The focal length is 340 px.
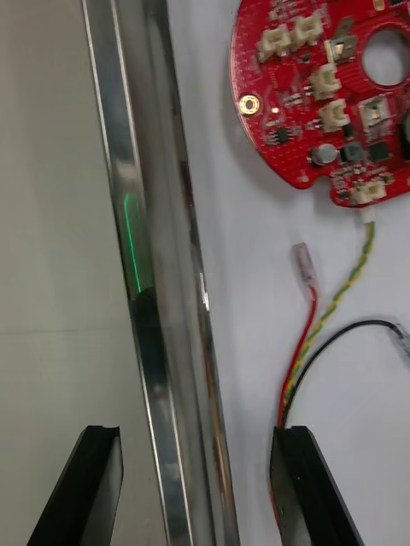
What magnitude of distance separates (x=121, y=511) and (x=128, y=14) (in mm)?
219

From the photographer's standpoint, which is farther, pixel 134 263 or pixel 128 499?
pixel 128 499

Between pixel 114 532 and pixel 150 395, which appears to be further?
pixel 114 532

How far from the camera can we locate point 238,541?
167 mm

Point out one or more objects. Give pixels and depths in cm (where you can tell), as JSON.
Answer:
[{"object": "bare bench", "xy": [50, 256], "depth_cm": 14.8}, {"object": "red-yellow cable", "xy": [307, 341]}]

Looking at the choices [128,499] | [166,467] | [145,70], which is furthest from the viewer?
[128,499]

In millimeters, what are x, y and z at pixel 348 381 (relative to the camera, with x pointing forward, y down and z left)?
(144, 47, -65)

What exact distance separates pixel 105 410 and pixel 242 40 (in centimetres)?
16.4

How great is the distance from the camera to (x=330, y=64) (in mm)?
106

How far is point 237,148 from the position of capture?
12.9 centimetres

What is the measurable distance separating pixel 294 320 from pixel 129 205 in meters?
0.082

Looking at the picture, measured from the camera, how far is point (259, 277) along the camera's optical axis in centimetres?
13.9

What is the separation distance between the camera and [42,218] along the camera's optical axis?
144 millimetres

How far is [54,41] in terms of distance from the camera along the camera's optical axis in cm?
12.8

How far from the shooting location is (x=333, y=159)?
11.2 cm

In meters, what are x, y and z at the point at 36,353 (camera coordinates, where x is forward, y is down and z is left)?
(0.160, 0.039, 0.077)

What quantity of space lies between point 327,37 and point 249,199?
0.058 m

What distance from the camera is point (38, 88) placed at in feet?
0.433
